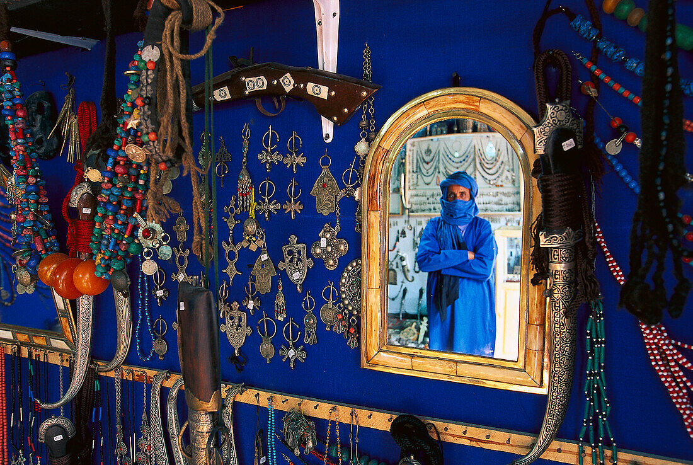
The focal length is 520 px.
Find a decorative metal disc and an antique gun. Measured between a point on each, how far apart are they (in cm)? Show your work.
Decorative metal disc: at (351, 287), depth ≈ 95.8 cm
Antique gun: at (291, 84), depth ≈ 95.9 cm
Gap across the image ≈ 39.2 cm
Depth gap = 95.9 − 95.8 = 0.1 cm
Total distance = √(gap across the image² + depth gap²) = √(39.2² + 0.1²) = 39.2 cm
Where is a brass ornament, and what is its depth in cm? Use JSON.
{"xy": [325, 189], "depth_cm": 98.2}
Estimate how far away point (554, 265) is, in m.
0.782
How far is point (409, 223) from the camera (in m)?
0.910
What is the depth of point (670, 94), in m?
0.592
